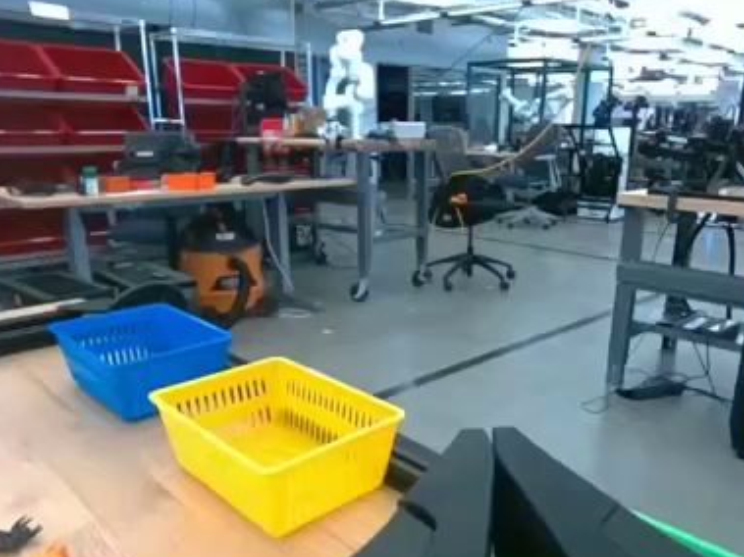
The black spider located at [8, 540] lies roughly 33.2 cm from the fingertips.
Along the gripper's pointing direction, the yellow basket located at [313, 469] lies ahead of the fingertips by 23.3 cm.
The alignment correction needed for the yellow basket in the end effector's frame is 7.8 cm to the left and 14.7 cm down.
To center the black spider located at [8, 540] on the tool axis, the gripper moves 23.1 cm to the left and 15.8 cm down.
